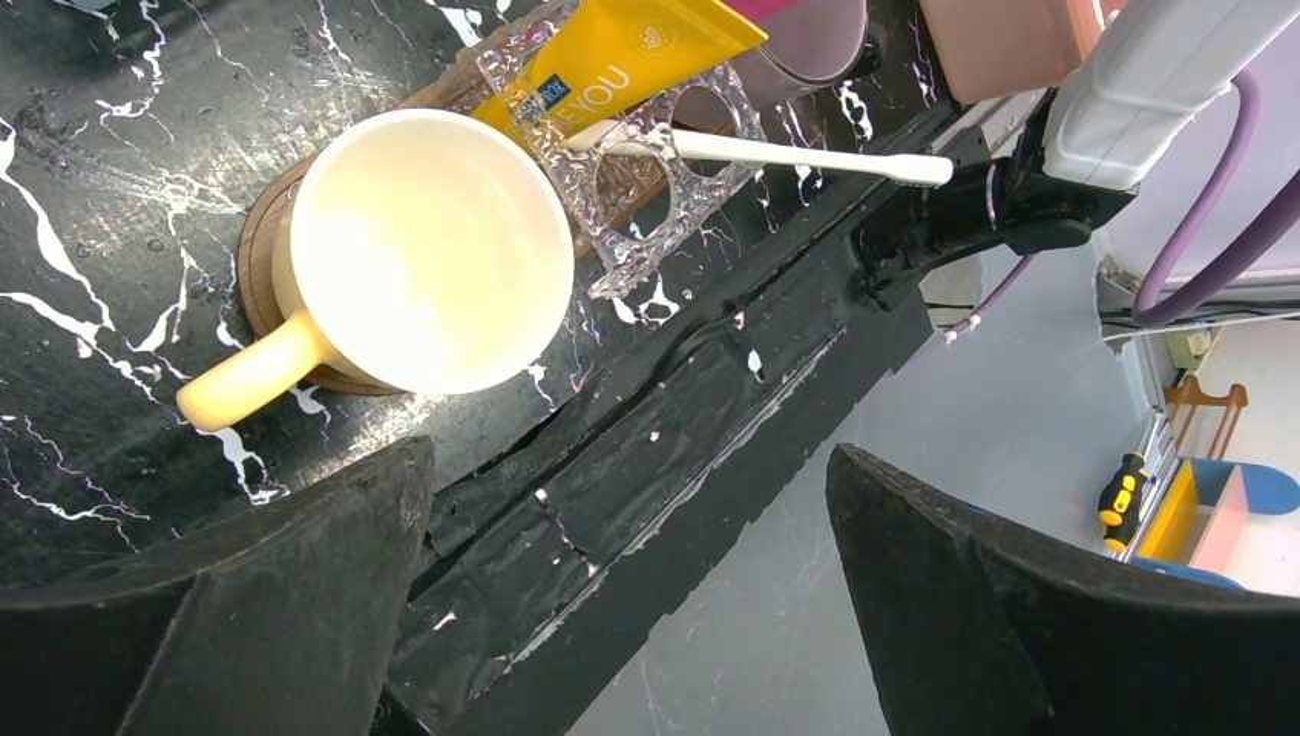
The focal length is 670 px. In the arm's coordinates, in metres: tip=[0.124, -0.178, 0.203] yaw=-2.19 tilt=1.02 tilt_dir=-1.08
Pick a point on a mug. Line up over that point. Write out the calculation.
Mug: at (422, 256)
Where the gripper would land: (391, 408)
Offset right in the image: about -0.023 m (as if seen from straight overhead; perspective puts the point's pixel right of the landing spot)
Offset up in the image: about 0.051 m
Image right, in the arm's axes = (cos(yaw), sin(yaw)) = (cos(-2.19), sin(-2.19)) = (-0.580, -0.814)
Image up, in the arm's axes = (-sin(yaw), cos(yaw)) = (0.814, -0.580)
Move = offset right * image right + offset up * image up = -0.023 * (-0.580, -0.814) + 0.051 * (0.814, -0.580) = (0.055, -0.011) m
New position = tip + move = (0.124, -0.178) + (0.055, -0.011) = (0.179, -0.189) m
Distance to move = sqrt(0.055^2 + (-0.011)^2) = 0.056 m
Lined up already (within 0.02 m)? 0.056 >= 0.02, so no
